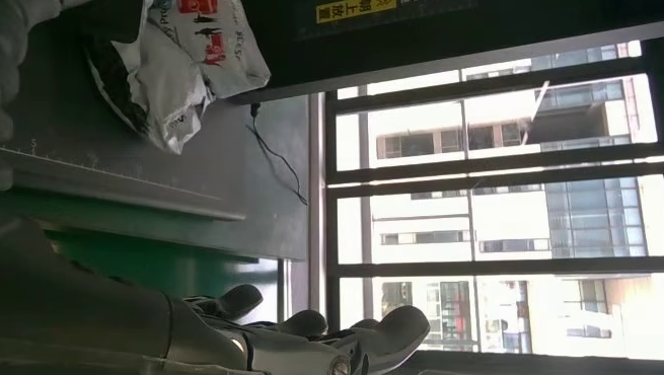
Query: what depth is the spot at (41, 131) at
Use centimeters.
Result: Its depth is about 28.5 cm.
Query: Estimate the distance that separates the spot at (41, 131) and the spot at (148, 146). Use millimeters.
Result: About 103 mm apart.
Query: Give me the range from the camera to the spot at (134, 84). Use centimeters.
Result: It's about 32.7 cm away.
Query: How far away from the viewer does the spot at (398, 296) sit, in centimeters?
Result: Its depth is about 263.4 cm.
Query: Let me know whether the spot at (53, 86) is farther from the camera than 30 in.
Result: nope
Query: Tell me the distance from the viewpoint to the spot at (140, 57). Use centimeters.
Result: Approximately 33.3 cm.
